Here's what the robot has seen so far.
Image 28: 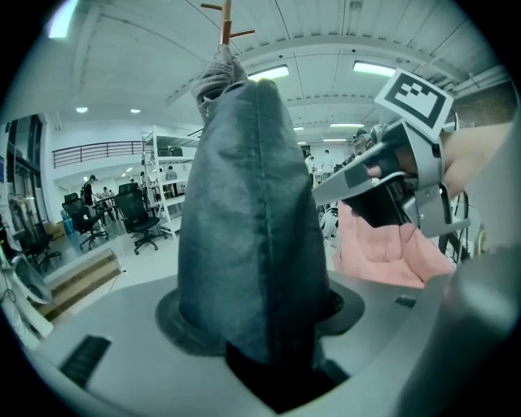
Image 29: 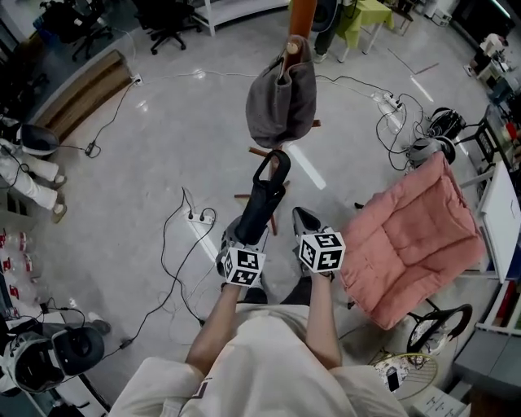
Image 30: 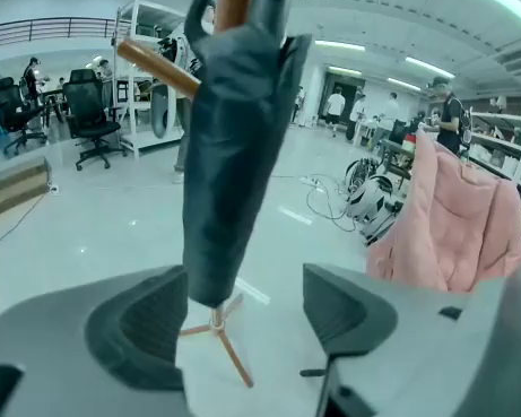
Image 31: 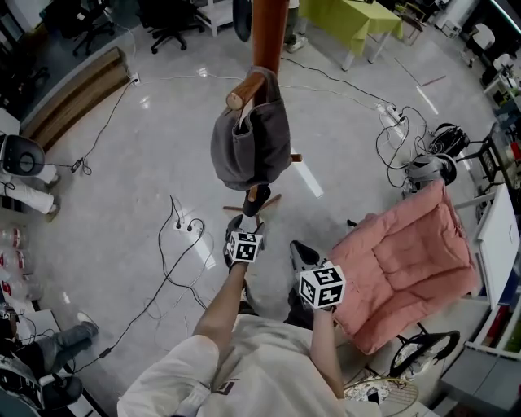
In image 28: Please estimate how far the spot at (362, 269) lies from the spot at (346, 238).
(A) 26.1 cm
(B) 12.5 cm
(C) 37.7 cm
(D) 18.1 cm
(D)
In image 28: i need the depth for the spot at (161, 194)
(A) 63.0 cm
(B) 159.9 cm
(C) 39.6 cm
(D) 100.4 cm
(B)
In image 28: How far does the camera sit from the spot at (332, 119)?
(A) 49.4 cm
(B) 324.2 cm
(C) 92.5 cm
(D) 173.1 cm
(B)
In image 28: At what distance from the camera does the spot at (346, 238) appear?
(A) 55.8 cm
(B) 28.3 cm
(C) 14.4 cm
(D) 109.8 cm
(A)
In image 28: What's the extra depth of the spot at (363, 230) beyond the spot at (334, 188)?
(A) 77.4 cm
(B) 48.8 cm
(B)
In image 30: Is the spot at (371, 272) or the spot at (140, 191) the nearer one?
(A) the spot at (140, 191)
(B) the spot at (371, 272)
(B)
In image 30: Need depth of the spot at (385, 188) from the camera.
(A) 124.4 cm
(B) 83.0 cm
(A)
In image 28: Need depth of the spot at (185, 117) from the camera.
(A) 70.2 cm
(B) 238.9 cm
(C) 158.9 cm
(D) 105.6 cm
(B)
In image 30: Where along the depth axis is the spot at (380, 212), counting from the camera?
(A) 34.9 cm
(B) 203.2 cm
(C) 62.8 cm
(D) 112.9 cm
(D)
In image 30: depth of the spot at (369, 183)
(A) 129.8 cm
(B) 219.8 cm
(A)
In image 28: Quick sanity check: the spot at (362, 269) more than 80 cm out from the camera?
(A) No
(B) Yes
(A)
